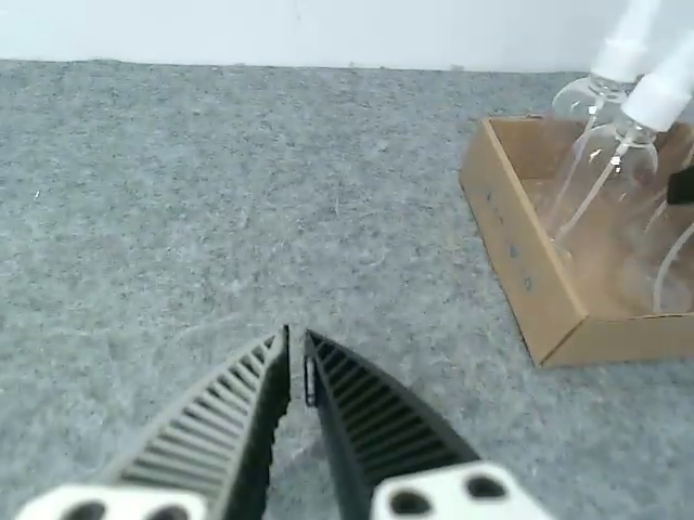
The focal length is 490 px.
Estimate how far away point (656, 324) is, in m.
0.234
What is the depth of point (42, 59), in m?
0.403
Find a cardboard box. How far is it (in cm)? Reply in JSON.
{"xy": [575, 324], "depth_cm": 22.5}
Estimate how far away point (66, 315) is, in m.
0.249
